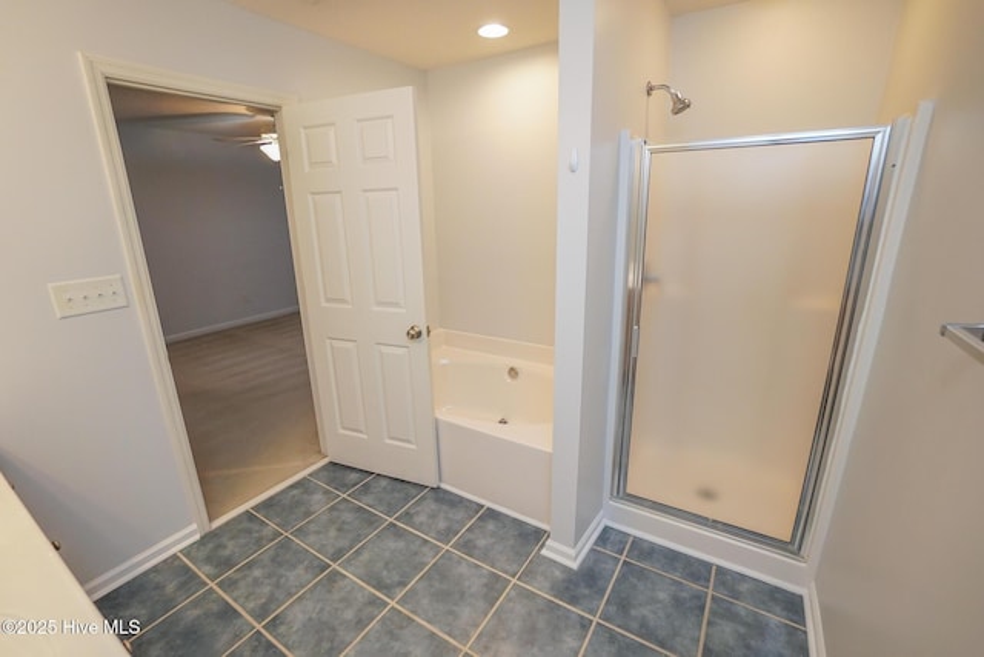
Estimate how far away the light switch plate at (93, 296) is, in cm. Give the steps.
Edges: (51, 302), (124, 288)
Actual size ≈ 26.9 cm
Apparent size = √((124 − 51)² + (302 − 288)²) = 74 px
Focal length ≈ 430 px
Distance from the camera = focal length × actual size / apparent size = 430 × 26.9 / 74 = 156.3 cm
